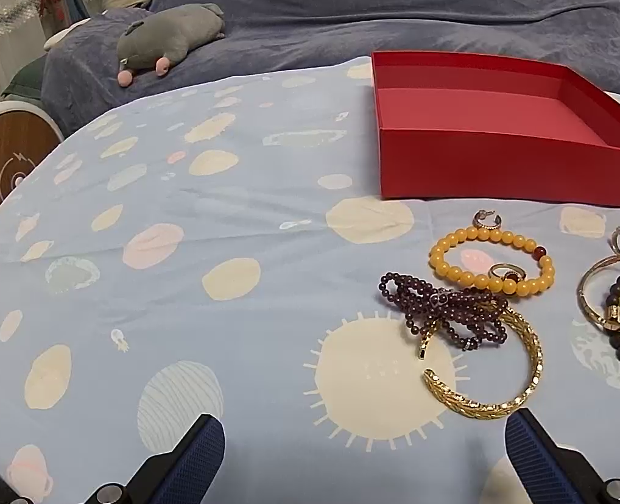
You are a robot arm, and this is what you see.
Judging from the image, how far is the surface at (597,233) from the surface at (237,321)?
(1) 9.0 in
(2) 17.0 in
Answer: (1) 9.0 in
Give me the range from the camera to the surface at (410,465).
(1) 7.0 in
(2) 4.7 in
(3) 3.2 in
Answer: (2) 4.7 in
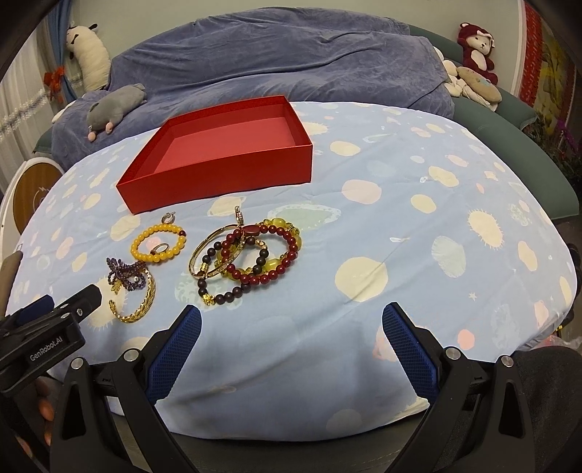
Judging from the image, how far is the surface at (284,416) from the surface at (238,291)?
(1) 4.0 in
(2) 0.9 in
(3) 1.9 in
(4) 8.4 in
Answer: (1) 4.0 in
Give me the range from the camera to the surface at (239,326).
(1) 13.2 in
(2) 6.3 in
Answer: (2) 6.3 in
